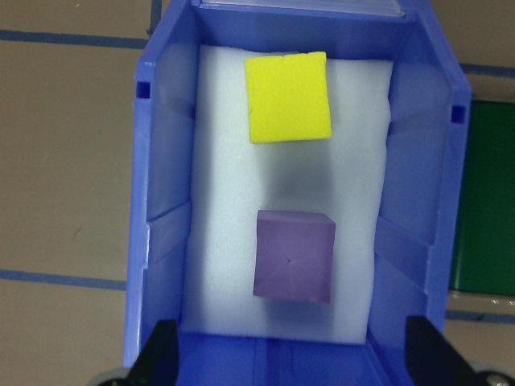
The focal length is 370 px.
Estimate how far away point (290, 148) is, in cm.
32.9
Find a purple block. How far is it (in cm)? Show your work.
Location: (294, 256)
Edges: (256, 253), (332, 258)
Size in the image = √((332 − 256)² + (258 − 253)²) = 76 px
Physical size ≈ 5.6 cm
Distance from the camera = focal length × physical size ÷ size in the image = 370 × 5.6 ÷ 76 = 27.3 cm
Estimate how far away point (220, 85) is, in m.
0.33
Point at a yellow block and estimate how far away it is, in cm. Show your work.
Location: (289, 96)
Edges: (284, 55), (291, 141)
Size in the image = √((291 − 284)² + (141 − 55)²) = 86 px
Physical size ≈ 6.1 cm
Distance from the camera = focal length × physical size ÷ size in the image = 370 × 6.1 ÷ 86 = 26.2 cm
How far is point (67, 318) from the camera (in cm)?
38.2
